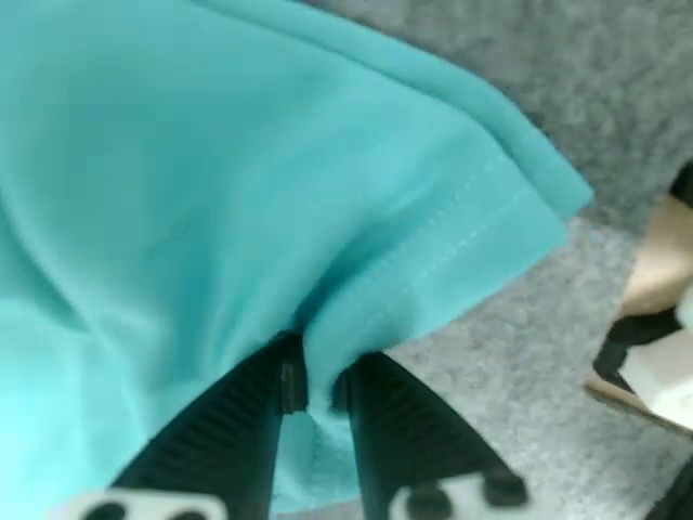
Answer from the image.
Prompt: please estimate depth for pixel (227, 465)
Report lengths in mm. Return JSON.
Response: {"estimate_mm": 90}

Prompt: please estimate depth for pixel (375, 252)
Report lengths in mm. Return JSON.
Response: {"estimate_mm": 115}

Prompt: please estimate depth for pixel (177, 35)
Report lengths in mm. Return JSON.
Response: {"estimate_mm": 94}

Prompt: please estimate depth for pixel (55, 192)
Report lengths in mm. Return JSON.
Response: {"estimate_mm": 106}

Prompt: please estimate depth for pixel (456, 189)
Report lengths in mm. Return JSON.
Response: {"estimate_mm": 108}

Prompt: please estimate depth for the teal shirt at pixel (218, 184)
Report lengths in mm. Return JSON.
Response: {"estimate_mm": 107}

